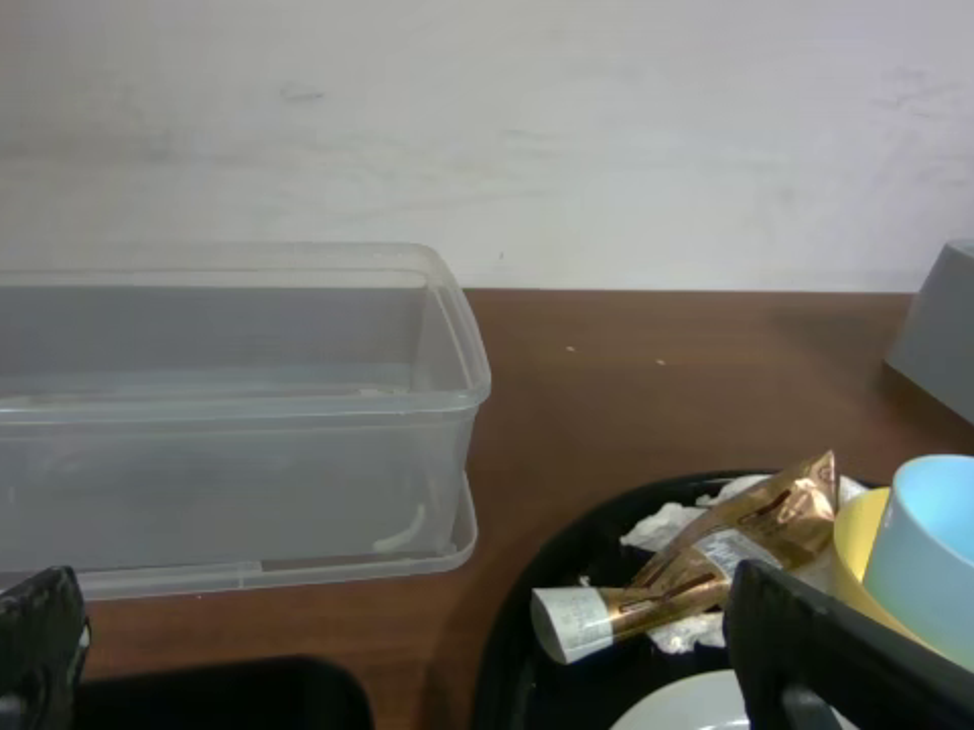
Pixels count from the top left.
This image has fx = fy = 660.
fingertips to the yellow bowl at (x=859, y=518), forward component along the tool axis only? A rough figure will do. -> 0.17 metres
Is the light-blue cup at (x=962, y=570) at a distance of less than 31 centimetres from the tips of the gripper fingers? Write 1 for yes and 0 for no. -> 1
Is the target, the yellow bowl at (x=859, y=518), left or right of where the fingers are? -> right
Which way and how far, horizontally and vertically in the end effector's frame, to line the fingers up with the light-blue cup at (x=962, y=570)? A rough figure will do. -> right by 0.19 metres / down by 0.09 metres
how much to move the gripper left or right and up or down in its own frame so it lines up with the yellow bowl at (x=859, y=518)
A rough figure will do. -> right by 0.21 metres / down by 0.12 metres
